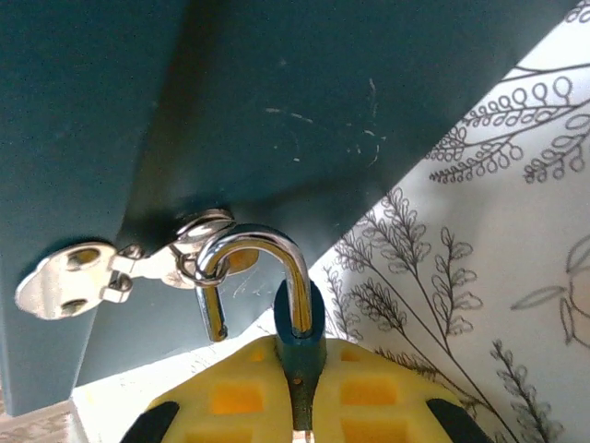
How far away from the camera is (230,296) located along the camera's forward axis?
103mm

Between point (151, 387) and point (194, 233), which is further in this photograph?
point (151, 387)

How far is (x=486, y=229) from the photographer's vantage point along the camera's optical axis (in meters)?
0.07

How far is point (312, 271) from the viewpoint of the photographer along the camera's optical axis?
10.9 centimetres

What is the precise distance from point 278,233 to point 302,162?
0.047 ft

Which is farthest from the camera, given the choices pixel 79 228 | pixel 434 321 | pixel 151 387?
pixel 151 387

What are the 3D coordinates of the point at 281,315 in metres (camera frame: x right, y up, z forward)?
(-0.003, -0.020, 0.078)

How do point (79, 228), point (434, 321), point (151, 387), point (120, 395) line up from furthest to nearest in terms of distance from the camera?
point (120, 395)
point (151, 387)
point (434, 321)
point (79, 228)

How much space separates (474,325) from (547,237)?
22 mm

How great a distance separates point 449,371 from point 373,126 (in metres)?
0.05

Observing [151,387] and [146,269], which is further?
[151,387]

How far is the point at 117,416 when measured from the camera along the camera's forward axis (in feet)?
1.10

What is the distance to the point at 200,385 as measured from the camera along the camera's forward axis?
0.07 metres

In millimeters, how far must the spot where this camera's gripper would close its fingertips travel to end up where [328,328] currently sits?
15

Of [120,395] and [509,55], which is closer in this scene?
[509,55]

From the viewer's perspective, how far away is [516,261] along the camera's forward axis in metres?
0.07

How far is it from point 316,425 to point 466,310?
0.04 metres

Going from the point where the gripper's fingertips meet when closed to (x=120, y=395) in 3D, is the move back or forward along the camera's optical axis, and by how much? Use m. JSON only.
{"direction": "forward", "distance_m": 0.228}

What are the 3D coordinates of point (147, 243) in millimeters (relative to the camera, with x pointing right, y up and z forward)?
(-29, -4, 69)

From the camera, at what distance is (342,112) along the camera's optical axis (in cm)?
6.1

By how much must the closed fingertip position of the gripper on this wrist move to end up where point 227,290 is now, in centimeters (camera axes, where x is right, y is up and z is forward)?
(-2.0, 1.7, 0.5)

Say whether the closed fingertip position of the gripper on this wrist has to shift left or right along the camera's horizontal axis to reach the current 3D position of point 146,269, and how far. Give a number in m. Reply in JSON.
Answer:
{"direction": "left", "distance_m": 0.031}

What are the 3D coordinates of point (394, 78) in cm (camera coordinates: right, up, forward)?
(1.6, 2.3, 5.9)

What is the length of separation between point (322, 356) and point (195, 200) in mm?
41

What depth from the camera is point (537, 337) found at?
0.209ft

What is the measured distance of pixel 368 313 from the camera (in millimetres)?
94
